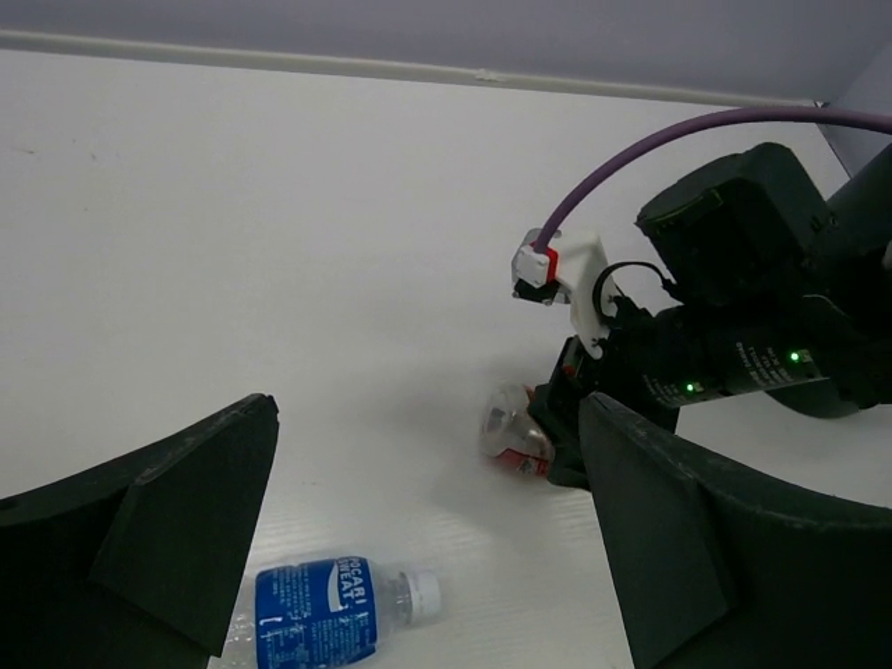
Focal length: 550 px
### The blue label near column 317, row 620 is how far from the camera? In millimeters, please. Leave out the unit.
312

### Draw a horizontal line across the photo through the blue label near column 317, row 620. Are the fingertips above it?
yes

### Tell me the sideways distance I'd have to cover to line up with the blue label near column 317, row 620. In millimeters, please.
left 71

